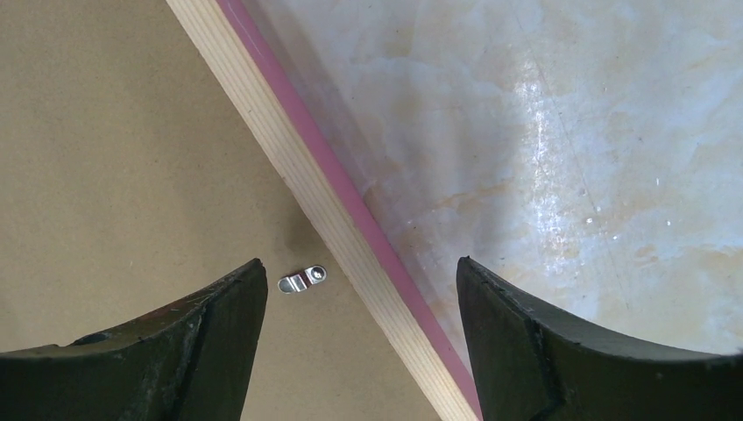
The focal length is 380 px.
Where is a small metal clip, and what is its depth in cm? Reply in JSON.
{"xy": [301, 281], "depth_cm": 17.4}
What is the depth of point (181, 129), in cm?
16.1
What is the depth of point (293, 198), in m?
0.162
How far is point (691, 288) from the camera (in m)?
0.146
